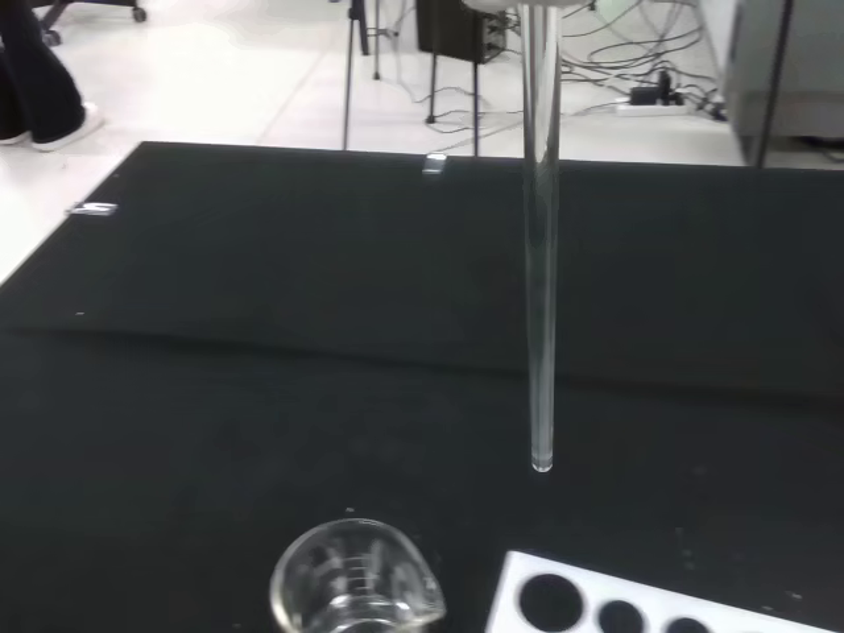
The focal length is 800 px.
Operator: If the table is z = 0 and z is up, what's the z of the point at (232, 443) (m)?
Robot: Approximately 0.000 meters.
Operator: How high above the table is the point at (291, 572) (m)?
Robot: Approximately 0.090 meters.
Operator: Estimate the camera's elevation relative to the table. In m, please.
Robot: Approximately 0.416 meters.
